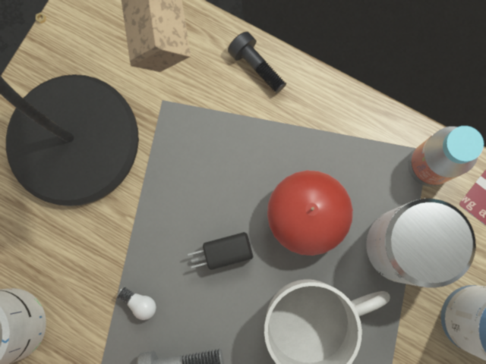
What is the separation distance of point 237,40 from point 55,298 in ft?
1.07

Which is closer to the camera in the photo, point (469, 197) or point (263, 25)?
point (469, 197)

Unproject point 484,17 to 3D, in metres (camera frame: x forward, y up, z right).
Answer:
(0.900, 0.260, 0.381)

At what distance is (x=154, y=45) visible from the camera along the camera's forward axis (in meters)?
0.29

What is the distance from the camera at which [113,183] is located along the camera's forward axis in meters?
0.59

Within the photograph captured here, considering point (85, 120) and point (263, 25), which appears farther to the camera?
point (263, 25)

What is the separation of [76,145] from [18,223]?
0.344 ft

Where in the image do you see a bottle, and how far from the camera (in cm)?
[445,155], 49.3 cm

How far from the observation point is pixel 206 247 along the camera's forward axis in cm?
56.0

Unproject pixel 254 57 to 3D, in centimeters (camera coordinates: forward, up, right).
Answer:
(59.1, 12.9, 1.1)

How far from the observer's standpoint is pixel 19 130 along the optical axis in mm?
600

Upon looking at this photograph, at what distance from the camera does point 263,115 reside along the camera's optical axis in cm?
60.6

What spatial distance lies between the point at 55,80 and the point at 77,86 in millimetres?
26

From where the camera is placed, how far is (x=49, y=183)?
59.0 centimetres

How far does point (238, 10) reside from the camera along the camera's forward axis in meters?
1.60

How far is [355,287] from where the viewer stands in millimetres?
575

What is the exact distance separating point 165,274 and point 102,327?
0.08 m

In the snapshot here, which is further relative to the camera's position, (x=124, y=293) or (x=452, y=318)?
(x=124, y=293)

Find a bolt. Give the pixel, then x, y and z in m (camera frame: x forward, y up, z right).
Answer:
[254,60], at (0.591, 0.126, 0.012)
